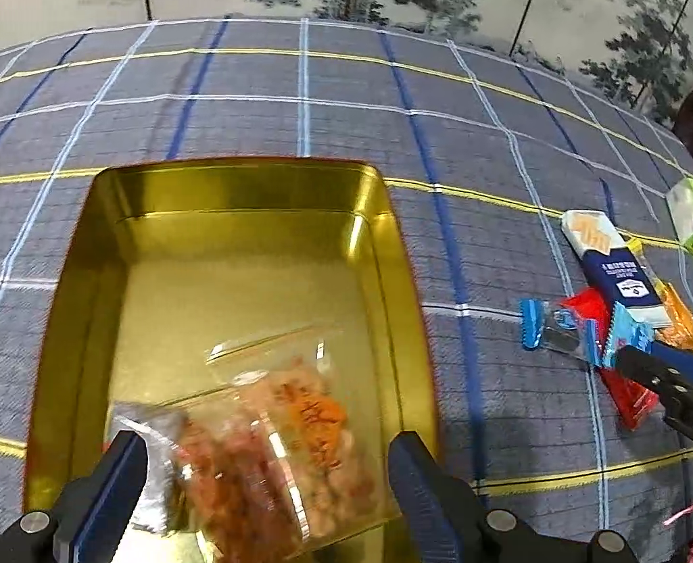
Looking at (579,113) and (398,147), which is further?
(579,113)

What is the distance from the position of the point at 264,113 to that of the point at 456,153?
0.572 feet

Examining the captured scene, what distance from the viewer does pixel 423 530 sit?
8.3 cm

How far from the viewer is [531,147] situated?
1.302 feet

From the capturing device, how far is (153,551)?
15.3 centimetres

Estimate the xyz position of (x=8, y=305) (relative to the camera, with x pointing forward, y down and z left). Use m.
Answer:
(0.207, 0.010, 0.219)

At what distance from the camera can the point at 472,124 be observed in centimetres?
39.5

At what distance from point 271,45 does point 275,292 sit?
1.141ft

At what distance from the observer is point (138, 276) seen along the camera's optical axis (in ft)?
0.773

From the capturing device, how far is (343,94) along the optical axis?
0.386 meters

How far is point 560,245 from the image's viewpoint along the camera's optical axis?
0.321m

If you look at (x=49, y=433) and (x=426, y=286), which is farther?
(x=426, y=286)

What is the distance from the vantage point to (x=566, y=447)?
22.3cm

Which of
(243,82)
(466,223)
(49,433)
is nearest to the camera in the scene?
(49,433)

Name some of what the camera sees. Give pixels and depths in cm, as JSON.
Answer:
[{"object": "navy cracker pack", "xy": [614, 269], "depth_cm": 28.1}, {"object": "gold-lined toffee tin", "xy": [243, 208], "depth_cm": 27.1}]

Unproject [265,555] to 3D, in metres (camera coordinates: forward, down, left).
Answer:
(0.139, 0.110, 0.029)

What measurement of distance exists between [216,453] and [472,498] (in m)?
0.112

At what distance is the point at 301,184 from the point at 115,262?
12.9cm
